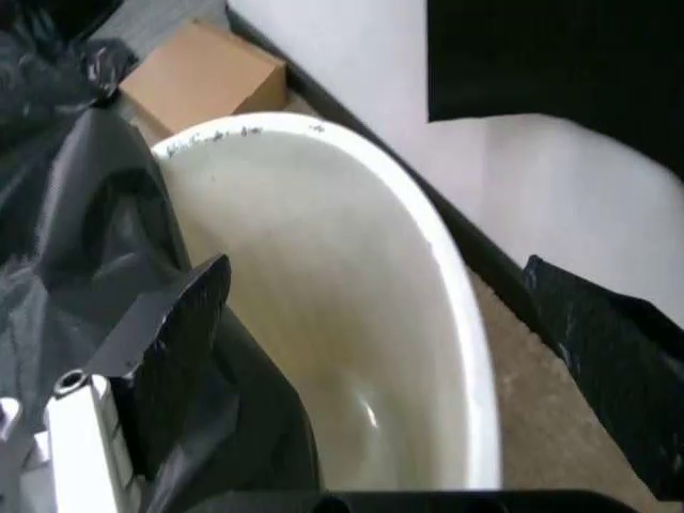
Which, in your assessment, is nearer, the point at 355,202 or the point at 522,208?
the point at 355,202

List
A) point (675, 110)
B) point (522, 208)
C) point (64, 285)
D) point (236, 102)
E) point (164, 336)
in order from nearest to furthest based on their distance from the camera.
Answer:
point (164, 336) < point (64, 285) < point (675, 110) < point (522, 208) < point (236, 102)

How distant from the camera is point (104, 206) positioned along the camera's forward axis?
0.560 feet

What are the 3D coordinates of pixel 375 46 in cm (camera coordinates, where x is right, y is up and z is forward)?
(4.6, 18.8, 41.0)

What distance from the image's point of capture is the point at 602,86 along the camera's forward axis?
0.21m

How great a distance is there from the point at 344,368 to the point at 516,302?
0.23 meters

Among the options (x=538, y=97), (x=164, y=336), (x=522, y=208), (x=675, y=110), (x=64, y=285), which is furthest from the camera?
(x=522, y=208)

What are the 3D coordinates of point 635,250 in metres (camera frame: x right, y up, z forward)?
(0.230, 0.005, 0.264)

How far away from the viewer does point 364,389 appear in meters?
0.30

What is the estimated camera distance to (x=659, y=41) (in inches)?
6.87

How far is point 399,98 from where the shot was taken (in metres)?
0.42

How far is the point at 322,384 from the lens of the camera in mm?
311

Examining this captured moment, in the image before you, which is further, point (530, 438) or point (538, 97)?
point (530, 438)

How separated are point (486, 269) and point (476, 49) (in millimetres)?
233

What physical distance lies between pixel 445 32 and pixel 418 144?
0.669 ft

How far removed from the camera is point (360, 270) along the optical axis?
9.13 inches

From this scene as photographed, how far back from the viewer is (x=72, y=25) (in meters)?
0.92

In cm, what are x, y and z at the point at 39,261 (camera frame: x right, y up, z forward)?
(-12.9, -0.1, 15.0)

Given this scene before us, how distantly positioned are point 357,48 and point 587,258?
1.030 feet

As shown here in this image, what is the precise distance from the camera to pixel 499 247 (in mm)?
395

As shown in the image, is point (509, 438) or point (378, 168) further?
point (509, 438)

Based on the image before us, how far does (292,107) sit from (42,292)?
1.805 feet

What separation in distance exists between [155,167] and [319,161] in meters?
0.09
